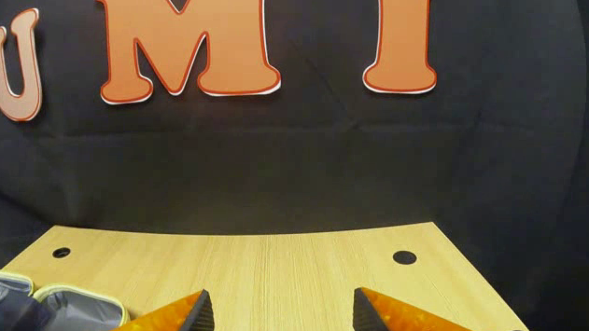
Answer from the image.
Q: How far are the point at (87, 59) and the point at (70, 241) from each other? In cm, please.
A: 56.3 centimetres
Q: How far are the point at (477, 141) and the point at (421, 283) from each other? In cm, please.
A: 38.7 centimetres
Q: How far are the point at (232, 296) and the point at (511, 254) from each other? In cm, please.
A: 75.3 centimetres
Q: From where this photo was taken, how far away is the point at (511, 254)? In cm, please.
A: 66.0 centimetres
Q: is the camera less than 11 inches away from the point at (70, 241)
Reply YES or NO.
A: NO
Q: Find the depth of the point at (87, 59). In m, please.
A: 0.471 metres
